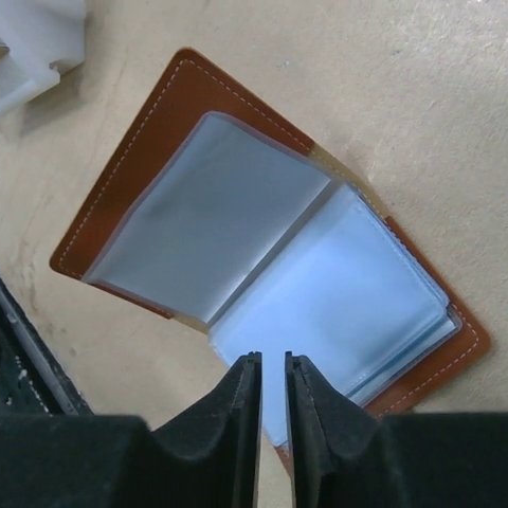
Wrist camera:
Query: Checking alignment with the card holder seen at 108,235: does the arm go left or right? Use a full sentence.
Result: With the gripper as reference, the card holder seen at 108,235 sits to the left.
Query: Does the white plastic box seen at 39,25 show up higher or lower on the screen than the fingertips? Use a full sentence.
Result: In the 2D image, the white plastic box seen at 39,25 appears higher than the fingertips.
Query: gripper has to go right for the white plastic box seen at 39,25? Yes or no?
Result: No.
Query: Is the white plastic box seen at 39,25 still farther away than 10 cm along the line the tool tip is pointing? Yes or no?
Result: Yes.
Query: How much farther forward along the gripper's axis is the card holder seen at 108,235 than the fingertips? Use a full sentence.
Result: The forward offset of the card holder seen at 108,235 from the gripper's fingertips along the tool axis is 5 cm.
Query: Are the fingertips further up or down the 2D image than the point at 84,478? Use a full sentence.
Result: The fingertips are further up in the 2D image.
